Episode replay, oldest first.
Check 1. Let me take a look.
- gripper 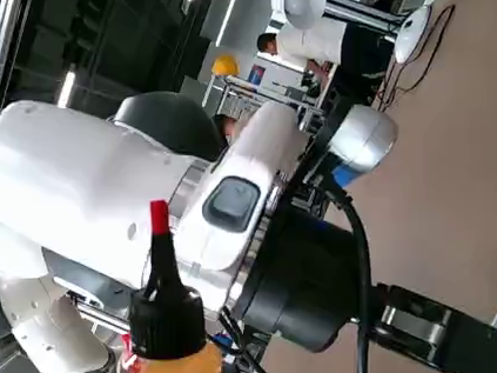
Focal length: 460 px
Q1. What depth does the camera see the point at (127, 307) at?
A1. Approx. 12.2 inches

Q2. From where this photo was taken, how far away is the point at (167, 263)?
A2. Approx. 4.9 inches

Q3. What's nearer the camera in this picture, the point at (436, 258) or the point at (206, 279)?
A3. The point at (206, 279)

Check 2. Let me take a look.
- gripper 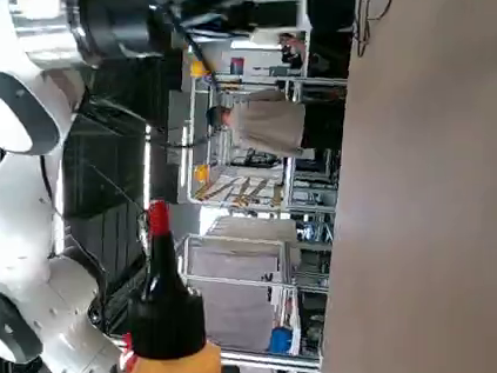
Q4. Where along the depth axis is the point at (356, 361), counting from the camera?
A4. Approx. 34.6 inches

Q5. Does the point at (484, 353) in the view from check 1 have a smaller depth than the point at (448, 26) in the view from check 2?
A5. Yes

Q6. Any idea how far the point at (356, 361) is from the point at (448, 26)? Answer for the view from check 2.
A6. Approx. 23.9 inches

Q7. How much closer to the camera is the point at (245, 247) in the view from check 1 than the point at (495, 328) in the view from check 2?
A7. 6.4 inches

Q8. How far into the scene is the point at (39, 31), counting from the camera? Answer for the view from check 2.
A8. Approx. 14.6 inches

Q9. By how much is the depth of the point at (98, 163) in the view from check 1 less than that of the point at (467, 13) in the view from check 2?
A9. 11.0 inches

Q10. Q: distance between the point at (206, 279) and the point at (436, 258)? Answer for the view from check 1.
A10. Approx. 15.9 inches

